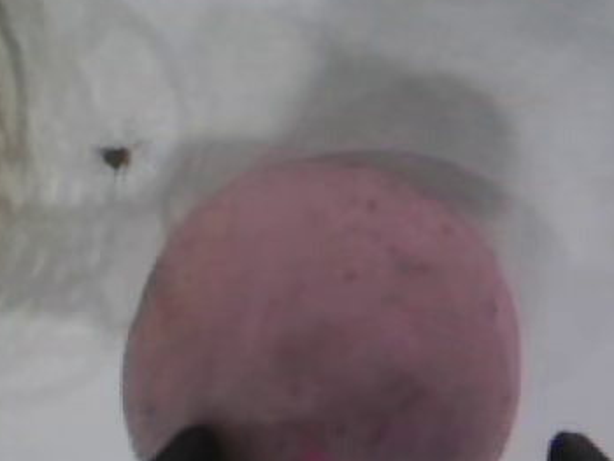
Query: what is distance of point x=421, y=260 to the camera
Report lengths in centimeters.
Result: 12.4
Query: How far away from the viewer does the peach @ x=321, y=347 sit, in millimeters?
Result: 118
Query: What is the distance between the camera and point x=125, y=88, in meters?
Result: 0.154
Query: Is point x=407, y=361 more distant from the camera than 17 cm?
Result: no
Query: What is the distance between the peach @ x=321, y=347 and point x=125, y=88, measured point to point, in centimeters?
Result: 6.2
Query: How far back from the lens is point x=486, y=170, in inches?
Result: 5.7
